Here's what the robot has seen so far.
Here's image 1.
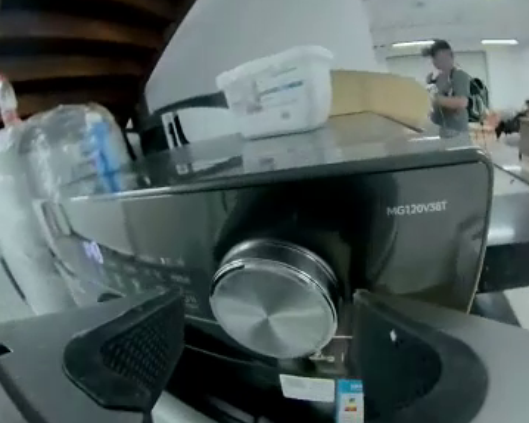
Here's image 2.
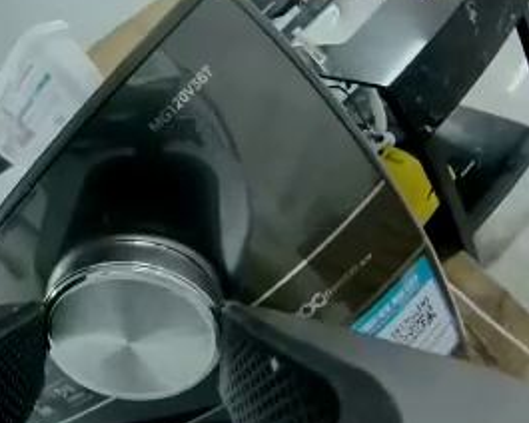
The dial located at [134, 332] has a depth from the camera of 3.4 inches.
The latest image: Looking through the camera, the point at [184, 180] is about 3.6 inches away.
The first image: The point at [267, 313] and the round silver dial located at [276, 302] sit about 0.3 inches from each other.
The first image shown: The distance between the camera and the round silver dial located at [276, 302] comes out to 3.8 inches.
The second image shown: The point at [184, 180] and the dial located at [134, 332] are 2.0 inches apart.
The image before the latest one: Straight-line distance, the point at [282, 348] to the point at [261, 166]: 3.8 inches.
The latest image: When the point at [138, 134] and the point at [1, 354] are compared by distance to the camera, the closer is the point at [1, 354].
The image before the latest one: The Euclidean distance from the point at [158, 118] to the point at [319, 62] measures 45.5 inches.
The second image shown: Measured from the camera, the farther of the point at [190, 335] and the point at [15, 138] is the point at [15, 138].
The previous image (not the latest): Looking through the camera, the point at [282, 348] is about 4.4 inches away.
